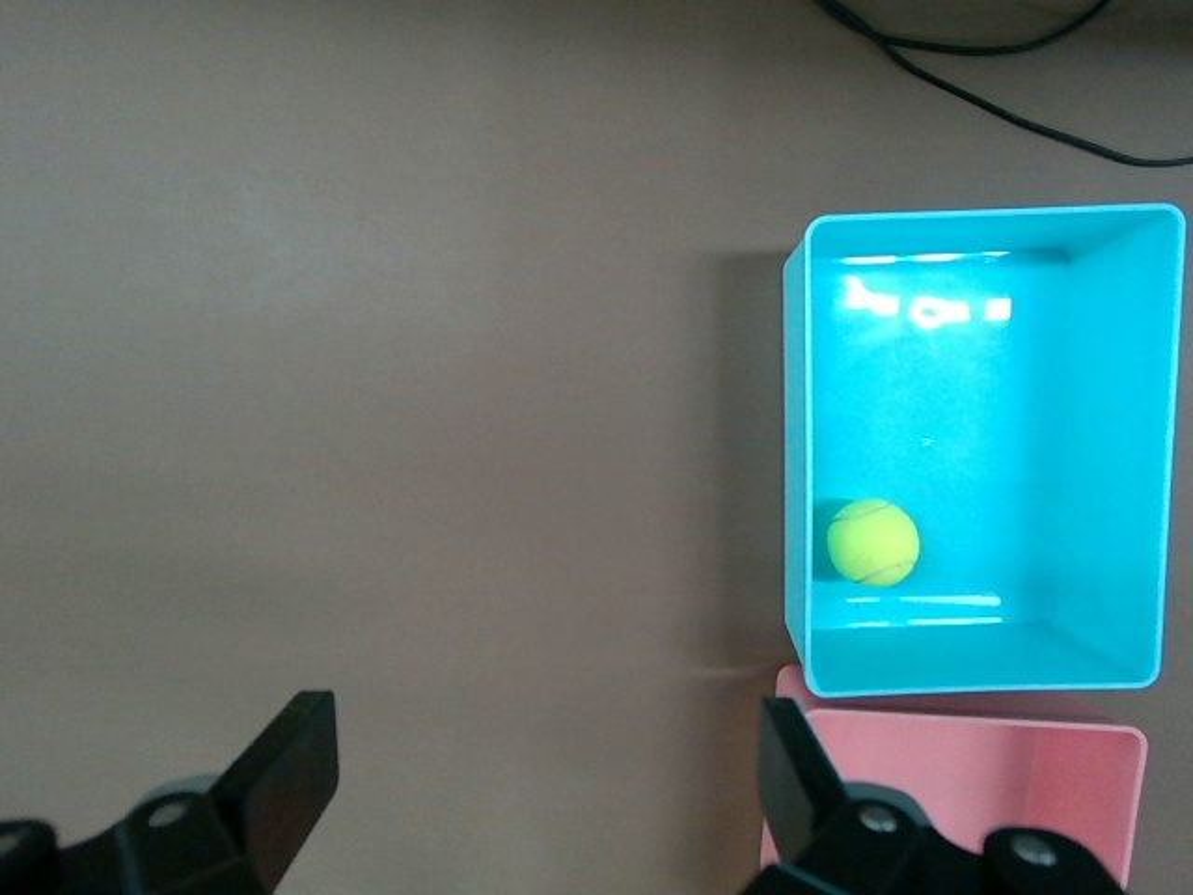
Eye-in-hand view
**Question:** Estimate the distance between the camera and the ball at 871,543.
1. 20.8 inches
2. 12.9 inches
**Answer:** 1

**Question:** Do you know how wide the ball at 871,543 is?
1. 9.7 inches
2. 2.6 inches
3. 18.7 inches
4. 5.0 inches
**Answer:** 2

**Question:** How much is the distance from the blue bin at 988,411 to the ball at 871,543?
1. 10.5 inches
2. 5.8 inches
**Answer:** 2

